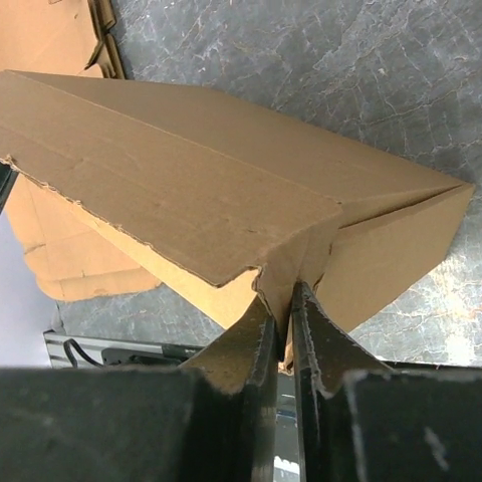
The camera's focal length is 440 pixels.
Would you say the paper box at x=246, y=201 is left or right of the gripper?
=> left
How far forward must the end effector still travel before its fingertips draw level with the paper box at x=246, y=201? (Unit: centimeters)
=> 1.7
